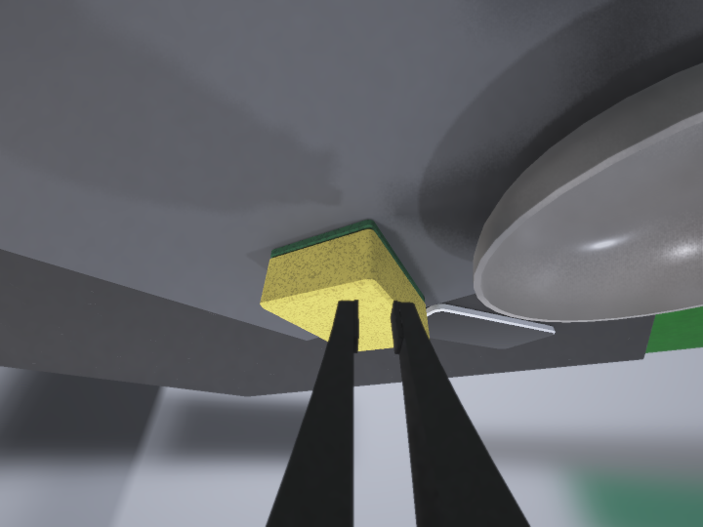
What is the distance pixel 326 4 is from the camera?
77 millimetres

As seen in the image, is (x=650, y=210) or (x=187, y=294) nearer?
(x=650, y=210)

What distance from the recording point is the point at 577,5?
7.6 centimetres

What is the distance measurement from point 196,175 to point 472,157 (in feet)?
0.415

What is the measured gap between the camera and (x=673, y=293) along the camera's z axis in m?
0.143

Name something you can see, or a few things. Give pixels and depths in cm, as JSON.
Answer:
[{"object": "phone", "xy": [482, 327], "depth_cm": 27.8}, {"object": "bowl", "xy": [607, 219], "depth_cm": 14.2}, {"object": "sponge", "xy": [339, 275], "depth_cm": 14.1}]

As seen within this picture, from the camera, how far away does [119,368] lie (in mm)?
569

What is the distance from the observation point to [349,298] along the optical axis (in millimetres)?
146

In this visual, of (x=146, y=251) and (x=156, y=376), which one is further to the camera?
(x=156, y=376)

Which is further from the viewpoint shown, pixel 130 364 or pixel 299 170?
pixel 130 364

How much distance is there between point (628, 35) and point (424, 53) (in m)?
0.060

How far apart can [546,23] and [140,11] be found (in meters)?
0.118

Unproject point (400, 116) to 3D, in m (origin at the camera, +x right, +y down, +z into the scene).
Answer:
(0.019, -0.056, 0.103)

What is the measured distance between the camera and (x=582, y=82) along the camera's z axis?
0.092m

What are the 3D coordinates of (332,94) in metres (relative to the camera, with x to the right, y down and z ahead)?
(-0.007, -0.060, 0.097)

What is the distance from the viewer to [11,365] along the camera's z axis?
22.59 inches

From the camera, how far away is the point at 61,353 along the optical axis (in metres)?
0.468

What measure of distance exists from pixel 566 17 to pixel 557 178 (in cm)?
4.6
